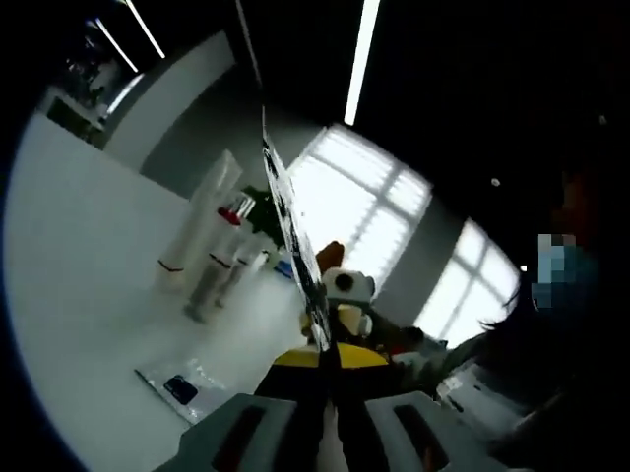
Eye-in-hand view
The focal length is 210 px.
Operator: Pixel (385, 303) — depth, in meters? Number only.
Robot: 2.36
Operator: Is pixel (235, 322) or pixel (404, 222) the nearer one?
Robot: pixel (235, 322)
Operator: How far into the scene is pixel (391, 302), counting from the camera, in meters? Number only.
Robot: 2.36
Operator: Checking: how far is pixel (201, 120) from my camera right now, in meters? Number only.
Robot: 2.37
